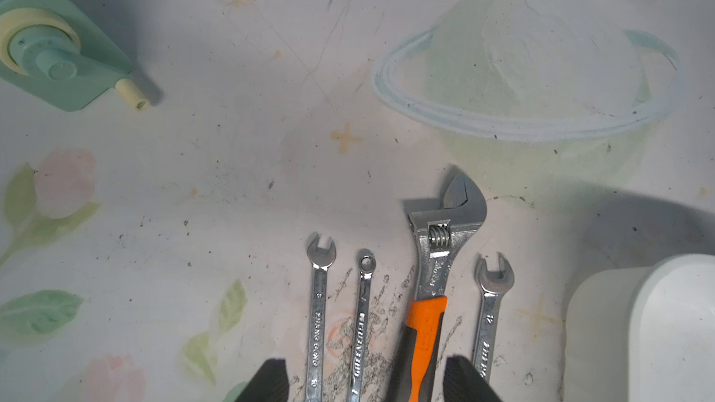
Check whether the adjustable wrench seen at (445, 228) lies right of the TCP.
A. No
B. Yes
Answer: B
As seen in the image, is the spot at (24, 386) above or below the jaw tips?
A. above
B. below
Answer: B
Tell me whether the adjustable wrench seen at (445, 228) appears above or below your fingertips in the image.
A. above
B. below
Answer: A
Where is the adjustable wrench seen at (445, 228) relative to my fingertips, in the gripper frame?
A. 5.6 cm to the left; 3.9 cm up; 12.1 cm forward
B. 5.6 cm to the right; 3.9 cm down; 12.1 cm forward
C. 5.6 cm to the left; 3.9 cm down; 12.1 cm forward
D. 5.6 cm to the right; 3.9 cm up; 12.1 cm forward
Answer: B
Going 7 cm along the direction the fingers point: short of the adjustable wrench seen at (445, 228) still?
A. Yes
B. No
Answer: A
